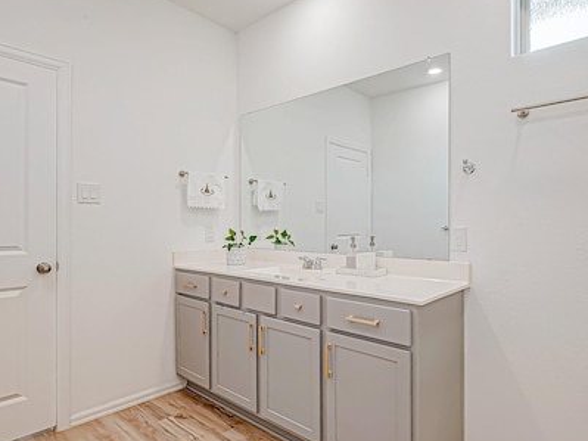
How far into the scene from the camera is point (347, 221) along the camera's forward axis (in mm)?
2416

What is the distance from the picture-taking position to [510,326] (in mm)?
1738

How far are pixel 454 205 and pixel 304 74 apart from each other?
1344mm

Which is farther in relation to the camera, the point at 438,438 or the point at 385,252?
the point at 385,252

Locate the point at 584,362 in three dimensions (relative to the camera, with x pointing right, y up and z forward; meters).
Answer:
(1.15, -0.56, 1.55)

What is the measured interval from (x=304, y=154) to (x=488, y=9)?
4.32 ft

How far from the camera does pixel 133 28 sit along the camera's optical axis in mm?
2568

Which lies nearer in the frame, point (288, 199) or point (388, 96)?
point (388, 96)

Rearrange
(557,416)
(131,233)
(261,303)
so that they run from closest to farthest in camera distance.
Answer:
1. (557,416)
2. (261,303)
3. (131,233)

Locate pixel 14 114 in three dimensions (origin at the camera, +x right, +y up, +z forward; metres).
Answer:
(-1.41, 0.53, 2.08)

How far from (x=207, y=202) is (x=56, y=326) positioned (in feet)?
3.81

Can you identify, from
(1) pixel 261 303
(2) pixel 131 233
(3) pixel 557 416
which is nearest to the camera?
(3) pixel 557 416

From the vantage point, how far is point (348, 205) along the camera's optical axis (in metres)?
2.42

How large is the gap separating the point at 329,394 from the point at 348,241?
0.91m

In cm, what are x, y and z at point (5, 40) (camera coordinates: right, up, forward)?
(-145, 90, 208)

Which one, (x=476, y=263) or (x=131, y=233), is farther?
(x=131, y=233)

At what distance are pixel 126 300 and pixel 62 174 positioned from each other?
0.82 metres

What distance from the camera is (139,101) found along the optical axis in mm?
2582

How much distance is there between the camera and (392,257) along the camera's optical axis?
218 cm

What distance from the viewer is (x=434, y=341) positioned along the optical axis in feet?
5.29

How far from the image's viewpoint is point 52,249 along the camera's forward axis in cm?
220

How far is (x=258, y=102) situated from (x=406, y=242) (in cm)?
155

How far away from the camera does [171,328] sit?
2.72 m
